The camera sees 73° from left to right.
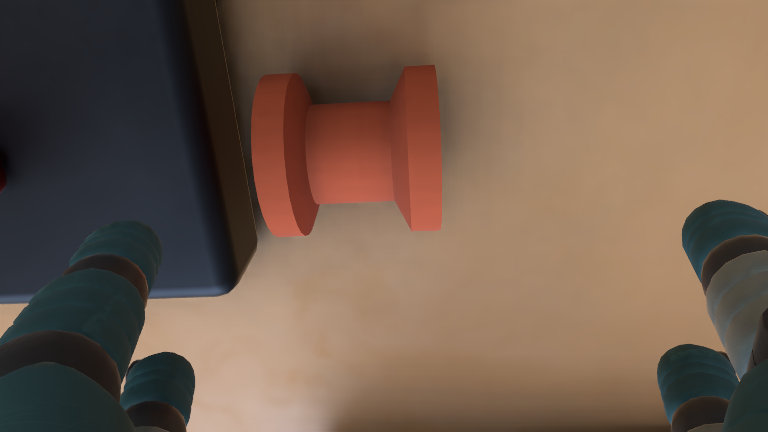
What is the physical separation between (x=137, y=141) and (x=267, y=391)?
139mm

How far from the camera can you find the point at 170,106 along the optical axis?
0.494ft

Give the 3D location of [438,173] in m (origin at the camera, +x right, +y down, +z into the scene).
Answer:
(0.015, -0.012, 0.143)

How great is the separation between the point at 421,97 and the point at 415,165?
0.019 m

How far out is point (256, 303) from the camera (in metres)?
0.225

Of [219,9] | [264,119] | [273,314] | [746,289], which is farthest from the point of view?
[273,314]

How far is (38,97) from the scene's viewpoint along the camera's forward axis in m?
0.151

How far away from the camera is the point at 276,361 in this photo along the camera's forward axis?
0.237 m

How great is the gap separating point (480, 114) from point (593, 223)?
6.3cm

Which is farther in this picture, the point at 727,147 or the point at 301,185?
the point at 727,147

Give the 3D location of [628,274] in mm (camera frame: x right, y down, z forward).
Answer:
(99, 24, 213)

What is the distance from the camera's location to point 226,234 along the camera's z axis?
0.172m

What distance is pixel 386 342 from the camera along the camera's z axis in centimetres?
23.1

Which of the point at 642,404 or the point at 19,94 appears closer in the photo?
the point at 19,94

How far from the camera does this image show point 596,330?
0.737 feet

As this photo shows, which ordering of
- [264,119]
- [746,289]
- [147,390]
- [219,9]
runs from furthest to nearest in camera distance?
[219,9] → [264,119] → [147,390] → [746,289]

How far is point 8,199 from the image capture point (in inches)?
6.46

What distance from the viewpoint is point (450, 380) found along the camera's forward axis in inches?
9.39

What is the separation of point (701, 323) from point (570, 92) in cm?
11.8

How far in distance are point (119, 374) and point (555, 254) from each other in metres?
0.170

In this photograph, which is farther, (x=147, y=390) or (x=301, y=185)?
(x=301, y=185)

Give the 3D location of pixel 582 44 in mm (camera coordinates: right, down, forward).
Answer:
(67, -58, 178)

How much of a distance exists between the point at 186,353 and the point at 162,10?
0.508 feet
